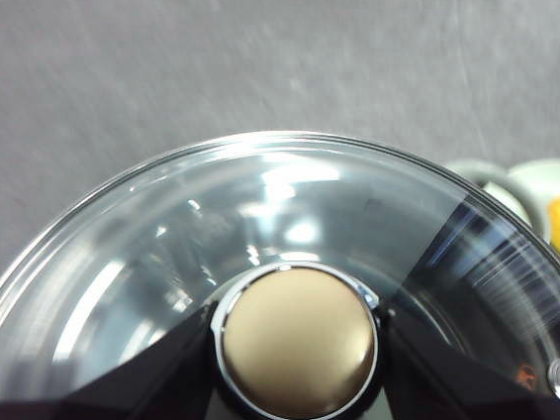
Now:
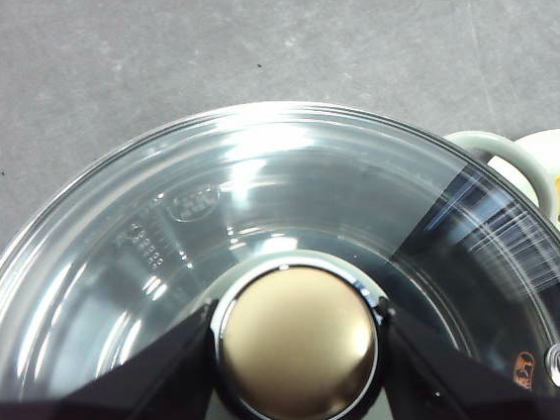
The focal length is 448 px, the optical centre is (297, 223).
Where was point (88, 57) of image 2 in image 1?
[106, 97]
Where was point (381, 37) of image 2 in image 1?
[378, 78]
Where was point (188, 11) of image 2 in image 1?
[199, 55]
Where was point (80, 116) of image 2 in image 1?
[98, 150]
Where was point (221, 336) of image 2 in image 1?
moved
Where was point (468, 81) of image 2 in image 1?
[461, 119]
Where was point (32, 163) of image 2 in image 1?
[51, 194]
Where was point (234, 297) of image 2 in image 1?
moved
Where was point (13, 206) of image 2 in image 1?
[32, 234]
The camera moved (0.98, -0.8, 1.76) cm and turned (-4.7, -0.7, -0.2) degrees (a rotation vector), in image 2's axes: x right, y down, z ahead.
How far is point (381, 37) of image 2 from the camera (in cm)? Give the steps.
Match in image 1: (378, 78)
Lens distortion: small
Without the rotation = (378, 78) rotated by (4.7, 0.7, 0.2) degrees = (387, 36)
Disparity in x = 387 - 381 = 6 px, too small to triangulate
Depth ≈ 42.8 cm
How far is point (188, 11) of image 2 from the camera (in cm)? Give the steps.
Match in image 1: (199, 55)
Lens distortion: small
Without the rotation = (199, 55) rotated by (4.7, 0.7, 0.2) degrees = (202, 12)
Disparity in x = 202 - 188 = 14 px
Pixels from centre = 202 - 297 = -95 px
Depth = (focal length × move right - pixels from centre × move ahead) / disparity = (448 × 0.98 - (-95) × 1.76) / 14 = (439.04 - (-167.2)) / 14 = 606.24 / 14 = 43.3 cm
